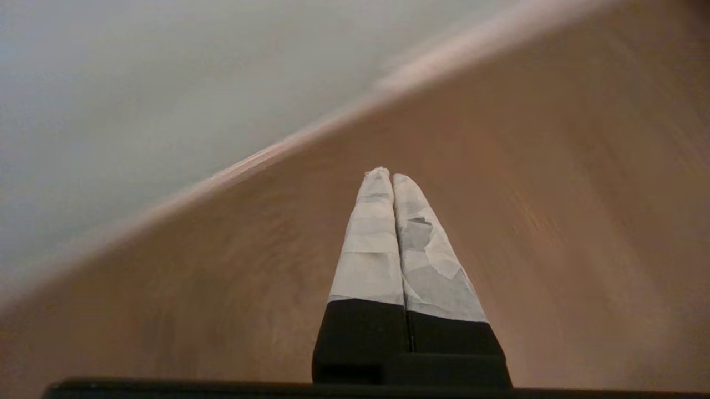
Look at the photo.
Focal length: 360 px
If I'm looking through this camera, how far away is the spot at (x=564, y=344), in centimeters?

Roughly 85.1 centimeters.

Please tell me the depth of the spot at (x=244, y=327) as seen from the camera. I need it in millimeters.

That's 782 millimeters.

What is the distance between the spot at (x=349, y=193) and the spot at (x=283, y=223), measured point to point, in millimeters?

About 175 millimeters apart.

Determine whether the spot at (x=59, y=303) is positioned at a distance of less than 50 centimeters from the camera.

no

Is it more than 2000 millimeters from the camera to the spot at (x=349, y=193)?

no

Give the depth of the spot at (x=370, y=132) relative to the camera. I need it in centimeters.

Estimated at 90.6 centimeters.

